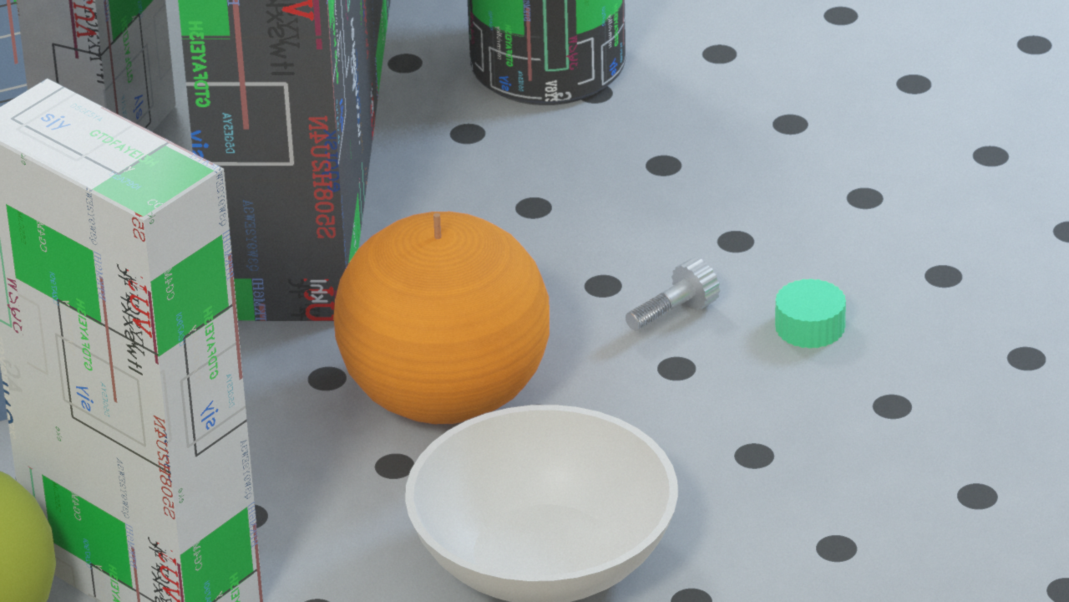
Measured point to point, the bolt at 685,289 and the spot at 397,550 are 0.17 m apart.
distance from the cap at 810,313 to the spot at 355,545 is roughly 0.21 m
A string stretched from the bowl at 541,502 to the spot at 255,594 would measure 0.11 m.
